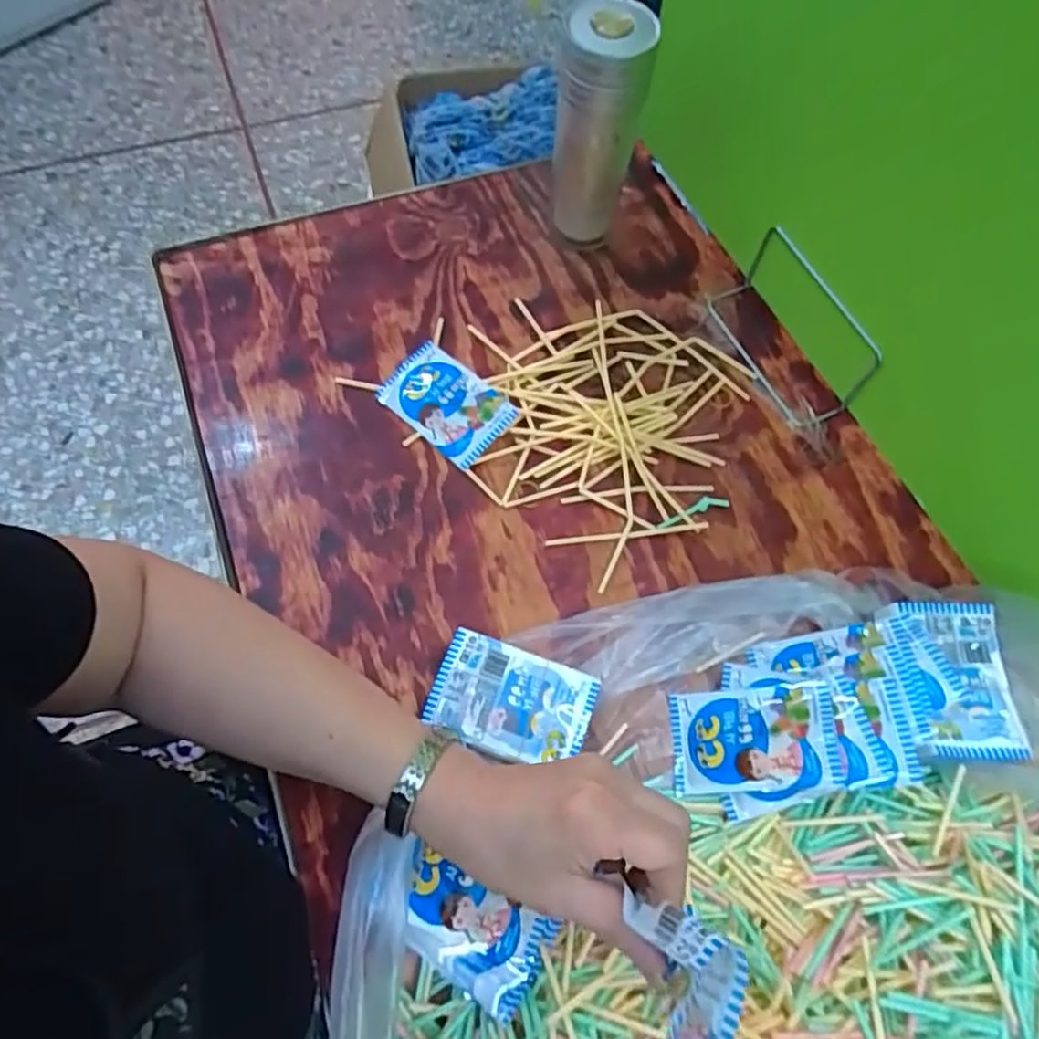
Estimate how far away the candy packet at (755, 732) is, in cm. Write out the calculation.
Edge pixels: (672, 741), (837, 741)
Real size ~ 10.9 cm
Size in pixels = 837 - 672 = 165 px
Focal length ~ 690 px
Distance from the camera = focal length * real size / size in pixels = 690 * 10.9 / 165 = 45.6 cm
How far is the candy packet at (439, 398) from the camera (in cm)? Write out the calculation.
Edge pixels: (400, 364), (493, 442)
Real size ~ 10.0 cm
Size in pixels = sqrt((493 - 400)**2 + (442 - 364)**2) = 121 px
Distance from the camera = focal length * real size / size in pixels = 690 * 10.0 / 121 = 57.0 cm
